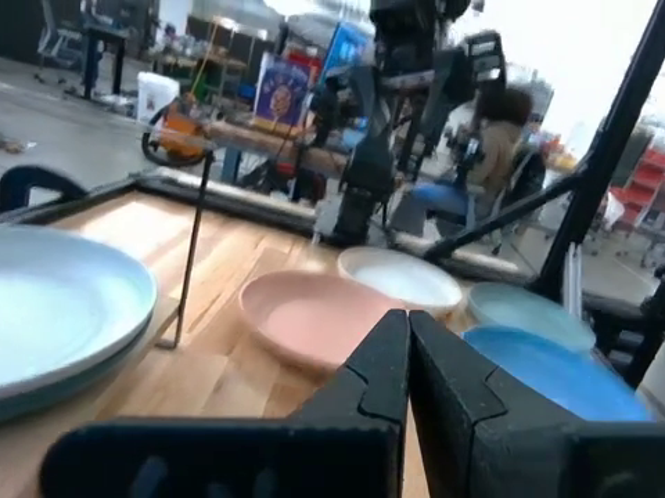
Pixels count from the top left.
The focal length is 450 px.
[request] Which of the two, point [3, 188] or point [553, 356], is further from the camera? Answer in JSON.
[reply] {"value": "point [3, 188]"}
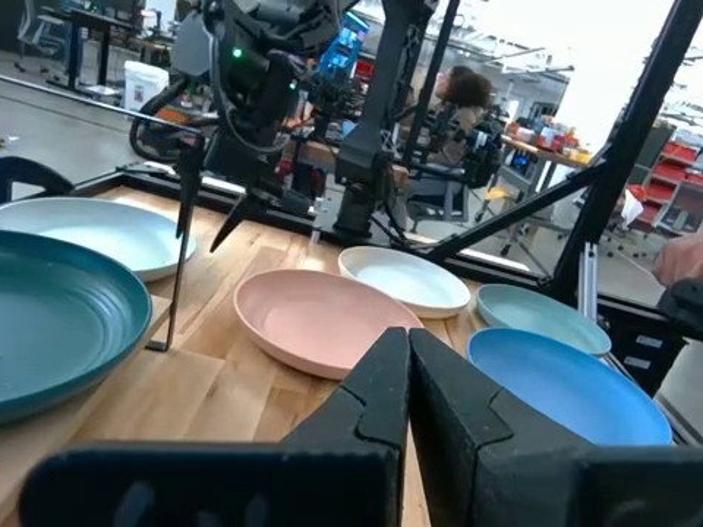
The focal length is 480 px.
[request] Which of the two, point [299, 70] or point [406, 395], is further from the camera? Answer in JSON.
[reply] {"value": "point [299, 70]"}
